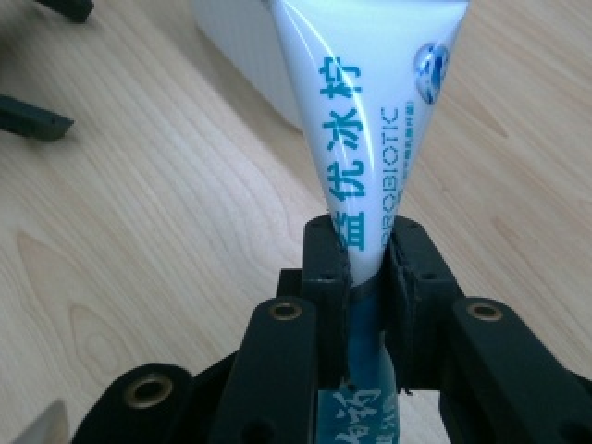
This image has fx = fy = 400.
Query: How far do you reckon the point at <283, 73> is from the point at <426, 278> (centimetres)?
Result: Approx. 17.3 cm.
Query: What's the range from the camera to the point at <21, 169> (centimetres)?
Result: Approx. 25.7 cm.
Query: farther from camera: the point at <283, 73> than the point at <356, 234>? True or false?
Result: True.
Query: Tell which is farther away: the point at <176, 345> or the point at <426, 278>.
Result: The point at <176, 345>.
